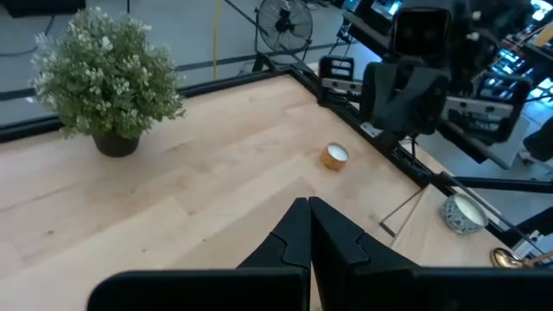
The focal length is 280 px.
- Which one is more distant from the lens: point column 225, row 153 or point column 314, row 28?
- point column 314, row 28
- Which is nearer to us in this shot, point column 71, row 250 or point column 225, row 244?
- point column 71, row 250
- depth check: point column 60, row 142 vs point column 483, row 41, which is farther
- point column 60, row 142
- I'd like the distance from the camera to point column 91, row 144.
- approx. 18.7 inches
